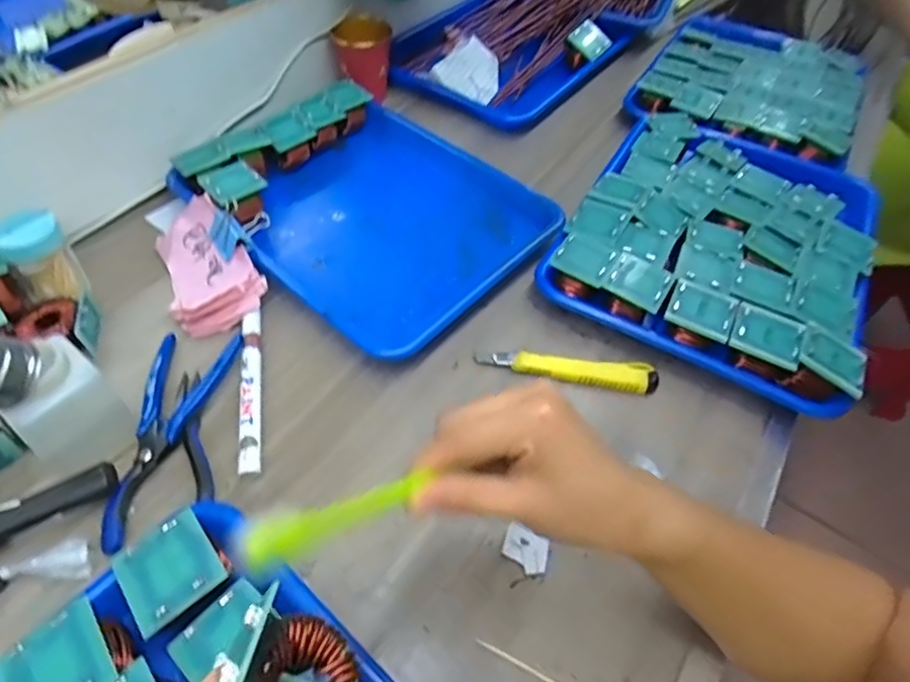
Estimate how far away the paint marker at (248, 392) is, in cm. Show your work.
Edges: (252, 311), (249, 475)
True size parallel to the image plane: about 12.1 cm
Size in the image = sqrt((252 - 249)^2 + (475 - 311)^2) = 164 px
Focal length: about 570 px
Distance = focal length * true size / size in the image = 570 * 12.1 / 164 = 42.1 cm
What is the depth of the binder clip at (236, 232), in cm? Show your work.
Edges: (210, 226), (268, 226)
True size parallel to the image plane: about 5.1 cm
Size in the image = 268 - 210 = 58 px
Distance = focal length * true size / size in the image = 570 * 5.1 / 58 = 50.1 cm
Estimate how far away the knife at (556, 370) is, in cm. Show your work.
Edges: (475, 362), (658, 380)
True size parallel to the image plane: about 14.5 cm
Size in the image = sqrt((658 - 475)^2 + (380 - 362)^2) = 184 px
Distance = focal length * true size / size in the image = 570 * 14.5 / 184 = 44.9 cm
